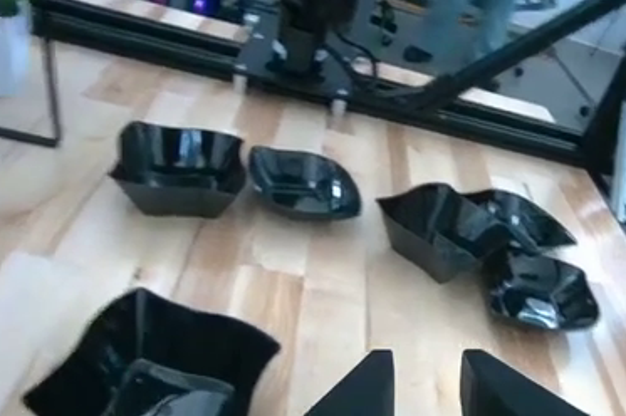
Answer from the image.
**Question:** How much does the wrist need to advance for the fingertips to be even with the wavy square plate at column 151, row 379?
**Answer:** 6.0 inches.

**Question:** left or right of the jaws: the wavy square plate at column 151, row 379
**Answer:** Left.

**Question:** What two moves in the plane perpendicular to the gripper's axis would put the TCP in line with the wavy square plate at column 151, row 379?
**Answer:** 5.2 inches left and 3.5 inches down.

